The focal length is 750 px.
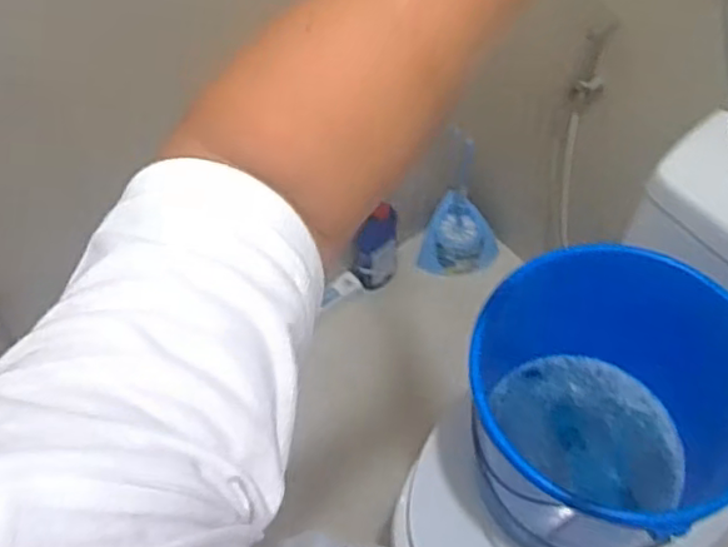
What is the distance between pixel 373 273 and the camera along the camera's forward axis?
1.638 m

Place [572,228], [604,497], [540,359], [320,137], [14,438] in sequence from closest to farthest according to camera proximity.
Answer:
[14,438] < [320,137] < [604,497] < [540,359] < [572,228]

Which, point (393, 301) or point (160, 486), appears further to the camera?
point (393, 301)

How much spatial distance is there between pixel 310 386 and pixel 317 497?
0.776 feet

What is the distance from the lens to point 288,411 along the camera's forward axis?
268 millimetres

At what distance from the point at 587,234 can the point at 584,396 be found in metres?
0.491

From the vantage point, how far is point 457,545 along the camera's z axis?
36.83 inches

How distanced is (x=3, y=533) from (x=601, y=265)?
87.8 centimetres

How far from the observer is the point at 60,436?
20.2 centimetres

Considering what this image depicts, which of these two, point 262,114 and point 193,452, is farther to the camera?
point 262,114

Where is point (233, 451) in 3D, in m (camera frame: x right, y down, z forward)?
(-0.041, 0.056, 0.240)

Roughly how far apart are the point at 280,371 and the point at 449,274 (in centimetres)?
139.8

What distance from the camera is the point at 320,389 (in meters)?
1.587

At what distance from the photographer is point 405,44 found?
11.44 inches

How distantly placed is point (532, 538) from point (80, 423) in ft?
2.654

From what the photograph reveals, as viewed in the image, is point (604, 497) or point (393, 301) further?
point (393, 301)

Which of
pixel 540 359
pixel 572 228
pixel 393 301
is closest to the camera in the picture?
pixel 540 359

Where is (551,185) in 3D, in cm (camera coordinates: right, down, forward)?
(34.4, -16.1, 136.7)

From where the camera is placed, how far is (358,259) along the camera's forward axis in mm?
1576

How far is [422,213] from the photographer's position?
1607 mm

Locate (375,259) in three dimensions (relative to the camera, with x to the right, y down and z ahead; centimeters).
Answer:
(2.6, -3.0, 162.6)

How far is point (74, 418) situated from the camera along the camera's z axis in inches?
8.12

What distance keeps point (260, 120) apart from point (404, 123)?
5.8 centimetres
